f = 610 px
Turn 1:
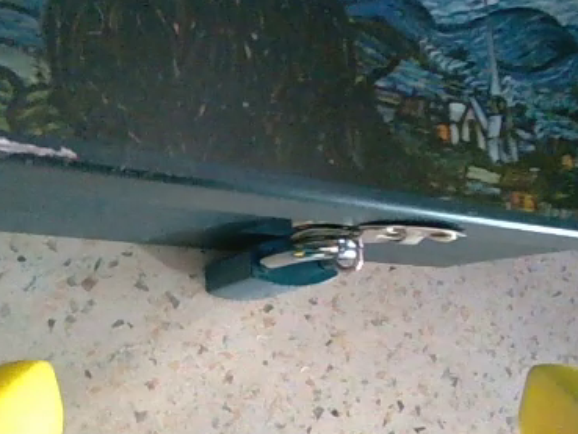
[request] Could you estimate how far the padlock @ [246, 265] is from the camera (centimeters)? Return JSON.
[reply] {"result_cm": 14.1}
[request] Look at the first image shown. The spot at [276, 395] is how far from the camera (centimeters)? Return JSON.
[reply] {"result_cm": 16.4}
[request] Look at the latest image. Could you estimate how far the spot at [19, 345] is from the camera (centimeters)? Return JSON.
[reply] {"result_cm": 13.2}
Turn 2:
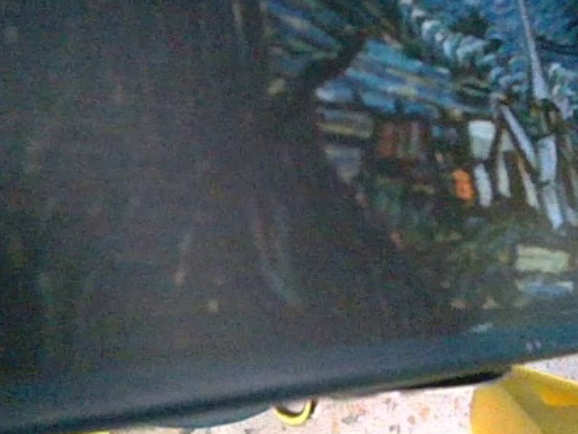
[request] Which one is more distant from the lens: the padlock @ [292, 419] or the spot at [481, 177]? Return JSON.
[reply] {"result": "padlock @ [292, 419]"}
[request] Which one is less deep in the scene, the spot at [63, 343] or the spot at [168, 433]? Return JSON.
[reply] {"result": "spot at [63, 343]"}
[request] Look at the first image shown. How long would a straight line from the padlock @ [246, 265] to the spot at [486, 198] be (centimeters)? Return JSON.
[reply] {"result_cm": 5.7}
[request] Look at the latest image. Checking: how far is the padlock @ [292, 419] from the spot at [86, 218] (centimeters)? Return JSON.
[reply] {"result_cm": 10.1}
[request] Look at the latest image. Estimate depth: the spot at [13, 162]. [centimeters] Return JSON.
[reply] {"result_cm": 3.0}
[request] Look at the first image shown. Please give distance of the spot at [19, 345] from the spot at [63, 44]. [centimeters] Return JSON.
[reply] {"result_cm": 8.4}
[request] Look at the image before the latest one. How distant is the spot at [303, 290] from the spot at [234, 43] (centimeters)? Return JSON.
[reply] {"result_cm": 10.1}
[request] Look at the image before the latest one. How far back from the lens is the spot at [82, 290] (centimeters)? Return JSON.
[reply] {"result_cm": 14.1}
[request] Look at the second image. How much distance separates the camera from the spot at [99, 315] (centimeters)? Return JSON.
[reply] {"result_cm": 3.2}
